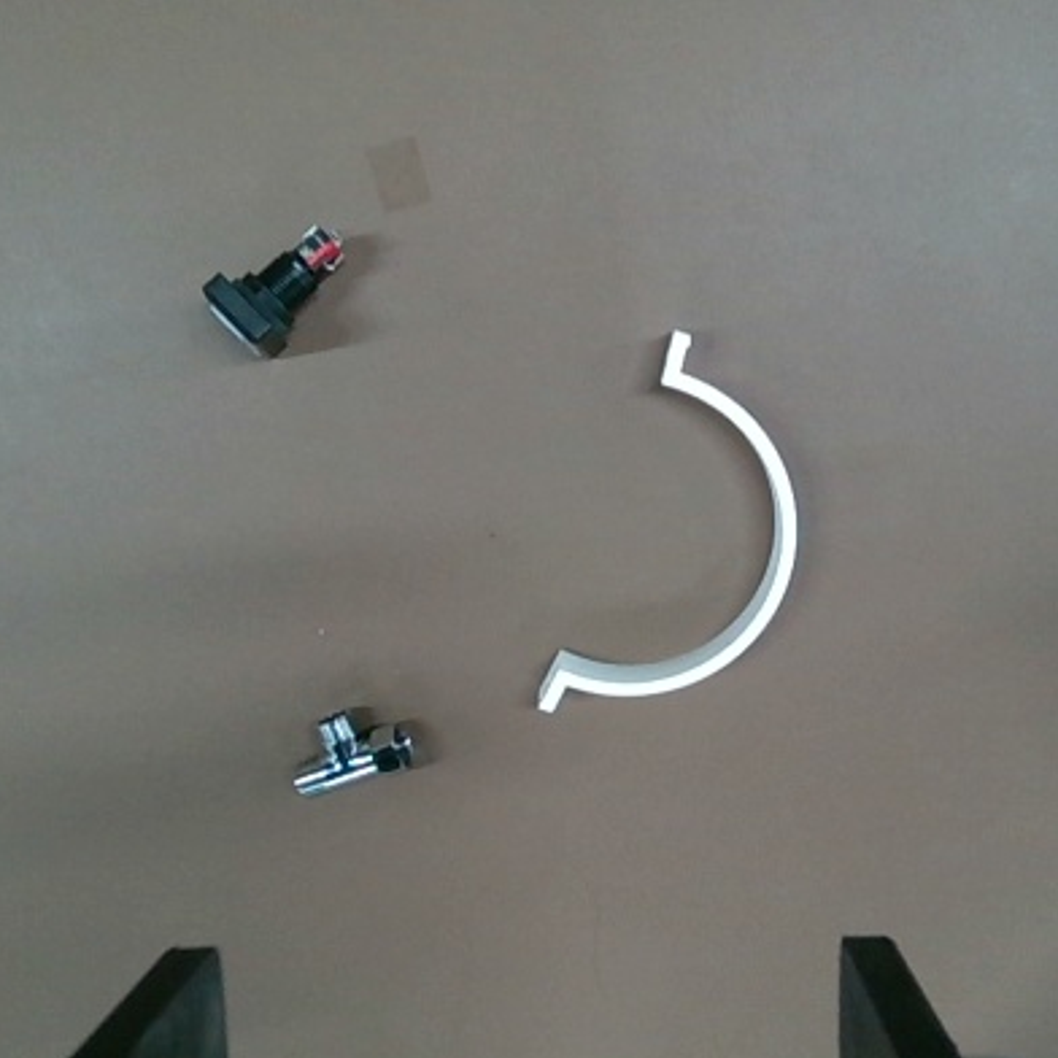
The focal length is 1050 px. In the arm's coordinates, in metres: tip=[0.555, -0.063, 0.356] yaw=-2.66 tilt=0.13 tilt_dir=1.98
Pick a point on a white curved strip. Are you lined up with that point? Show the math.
White curved strip: pixel (786, 530)
Spot straight below the gripper: (587, 538)
Offset right in the picture ~ 0.096 m
Offset up in the picture ~ 0.005 m
Picture right, in the arm's axes = (cos(yaw), sin(yaw)) = (cos(-2.66), sin(-2.66)) = (-0.886, -0.463)
Picture up, in the arm's axes = (-sin(yaw), cos(yaw)) = (0.463, -0.886)
Move = offset right * picture right + offset up * picture up = 0.096 * (-0.886, -0.463) + 0.005 * (0.463, -0.886) = (-0.083, -0.049) m
Target = tip + move = (0.555, -0.063) + (-0.083, -0.049) = (0.472, -0.112) m
Length of the move = sqrt((-0.083)**2 + (-0.049)**2) = 0.096 m
Lined up (within 0.02 m)? 0.096 >= 0.02, so no
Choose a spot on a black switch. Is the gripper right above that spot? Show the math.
Black switch: pixel (271, 306)
Spot straight below the gripper: (587, 538)
Offset right in the picture ~ -0.137 m
Offset up in the picture ~ 0.114 m
Picture right, in the arm's axes = (cos(yaw), sin(yaw)) = (cos(-2.66), sin(-2.66)) = (-0.886, -0.463)
Picture up, in the arm's axes = (-sin(yaw), cos(yaw)) = (0.463, -0.886)
Move = offset right * picture right + offset up * picture up = -0.137 * (-0.886, -0.463) + 0.114 * (0.463, -0.886) = (0.174, -0.038) m
Target = tip + move = (0.555, -0.063) + (0.174, -0.038) = (0.729, -0.101) m
Length of the move = sqrt(0.174**2 + (-0.038)**2) = 0.178 m
Lined up (within 0.02 m)? 0.178 >= 0.02, so no
